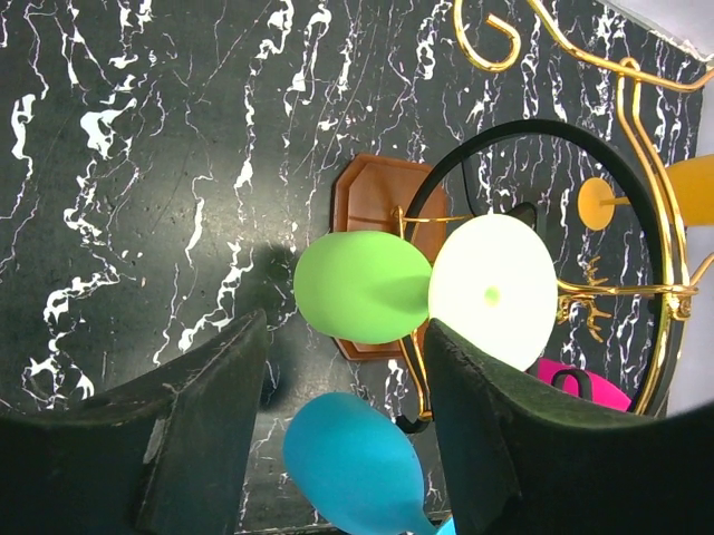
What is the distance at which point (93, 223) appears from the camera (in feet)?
1.192

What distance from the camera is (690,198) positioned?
47.5 centimetres

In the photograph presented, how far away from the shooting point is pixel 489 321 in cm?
19.5

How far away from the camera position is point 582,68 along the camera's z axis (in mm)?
600

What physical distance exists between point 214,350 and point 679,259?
232 mm

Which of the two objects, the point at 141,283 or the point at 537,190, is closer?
the point at 141,283

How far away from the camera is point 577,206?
0.601 meters

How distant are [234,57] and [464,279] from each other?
0.338m

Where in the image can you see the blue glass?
[351, 463]

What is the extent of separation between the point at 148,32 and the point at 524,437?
0.438 metres

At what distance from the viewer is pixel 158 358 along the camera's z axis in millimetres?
387

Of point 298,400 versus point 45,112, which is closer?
point 45,112

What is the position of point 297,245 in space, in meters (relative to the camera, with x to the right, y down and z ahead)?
(-0.052, -0.025, 0.437)

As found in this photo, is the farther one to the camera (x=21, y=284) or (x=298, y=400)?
(x=298, y=400)

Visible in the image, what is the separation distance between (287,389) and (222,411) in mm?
348

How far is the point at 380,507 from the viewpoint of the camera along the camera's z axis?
0.253 m

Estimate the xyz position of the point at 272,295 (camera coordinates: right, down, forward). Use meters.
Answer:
(-0.075, 0.025, 0.428)

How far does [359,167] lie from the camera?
45.3cm

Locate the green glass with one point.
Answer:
(362, 284)
